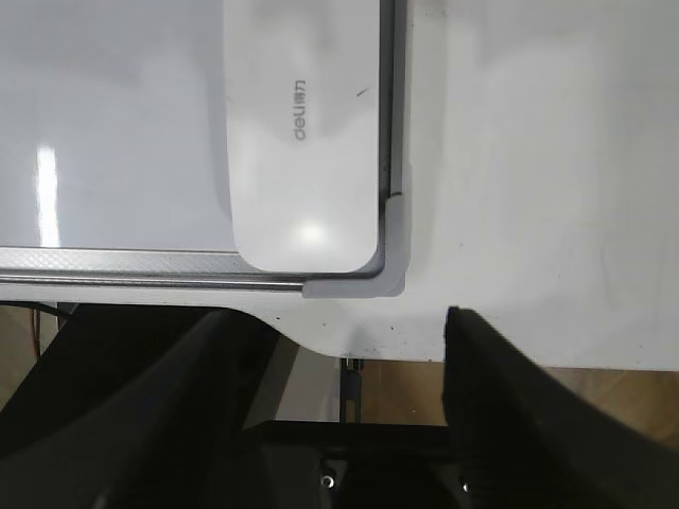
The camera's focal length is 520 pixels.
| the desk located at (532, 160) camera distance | 244 mm. |
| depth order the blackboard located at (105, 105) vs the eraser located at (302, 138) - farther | The blackboard. |
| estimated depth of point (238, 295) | 253 mm. |
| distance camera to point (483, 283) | 255 mm. |
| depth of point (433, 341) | 261 mm. |
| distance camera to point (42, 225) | 251 mm. |
